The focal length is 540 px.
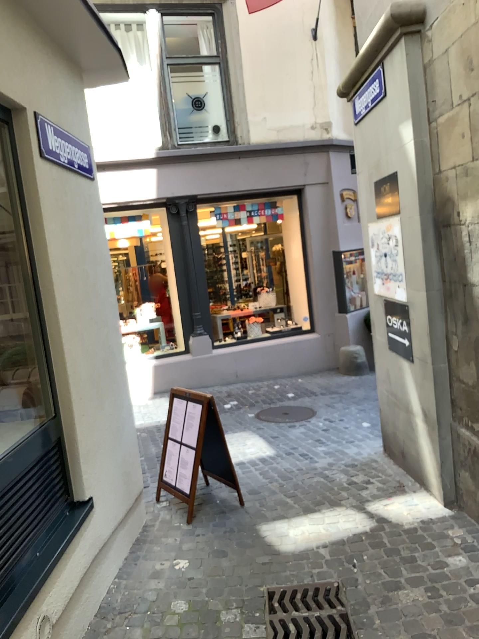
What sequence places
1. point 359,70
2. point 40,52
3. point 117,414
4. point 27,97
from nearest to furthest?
point 27,97, point 40,52, point 117,414, point 359,70

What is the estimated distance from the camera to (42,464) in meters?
2.38

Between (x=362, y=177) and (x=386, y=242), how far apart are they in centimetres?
75

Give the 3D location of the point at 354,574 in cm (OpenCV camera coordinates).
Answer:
(58, 131, 275)

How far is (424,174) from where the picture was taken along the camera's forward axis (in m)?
3.10

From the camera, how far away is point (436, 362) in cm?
334

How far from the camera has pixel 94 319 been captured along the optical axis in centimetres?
314

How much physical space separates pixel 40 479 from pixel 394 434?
288cm

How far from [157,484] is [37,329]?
183 centimetres

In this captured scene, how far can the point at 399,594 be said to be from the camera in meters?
2.51

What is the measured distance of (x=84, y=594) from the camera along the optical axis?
2477 mm

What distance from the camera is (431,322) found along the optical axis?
331 cm

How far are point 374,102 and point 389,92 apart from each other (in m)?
0.36

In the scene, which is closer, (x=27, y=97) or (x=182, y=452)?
(x=27, y=97)

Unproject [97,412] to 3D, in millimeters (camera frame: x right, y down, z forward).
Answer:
(-792, 521, 2963)

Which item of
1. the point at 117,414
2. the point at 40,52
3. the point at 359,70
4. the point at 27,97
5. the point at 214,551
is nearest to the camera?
the point at 27,97

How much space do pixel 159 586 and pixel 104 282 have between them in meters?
1.78

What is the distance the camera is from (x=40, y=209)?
249 centimetres

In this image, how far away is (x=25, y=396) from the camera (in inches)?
105

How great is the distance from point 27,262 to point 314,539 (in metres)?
2.23

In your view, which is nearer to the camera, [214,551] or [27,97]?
[27,97]

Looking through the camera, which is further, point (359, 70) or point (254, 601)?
point (359, 70)

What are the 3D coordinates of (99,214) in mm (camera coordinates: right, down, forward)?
(-914, -669, 3482)
